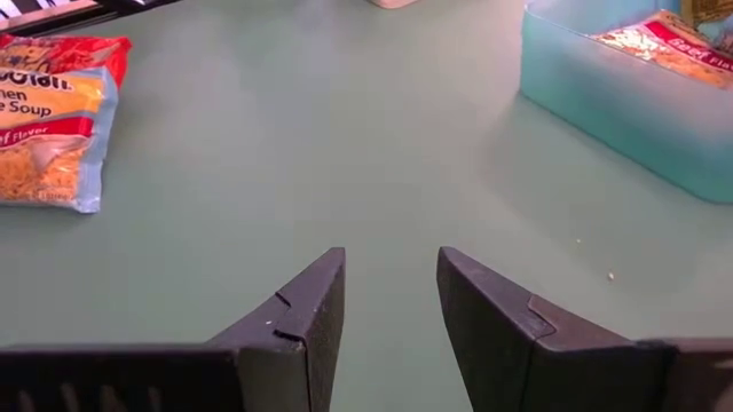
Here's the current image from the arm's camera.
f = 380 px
Sideways adjustment for the teal bin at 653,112? right by 164 mm
Distance and direction, both horizontal and vertical, from the gripper's aim to the multicoloured Maruchan noodle packet at 57,107? left by 240 mm, then up by 28 mm
How far ahead of the fingertips is the multicoloured Maruchan noodle packet at 57,107, measured along the gripper's pointing direction? 189 mm
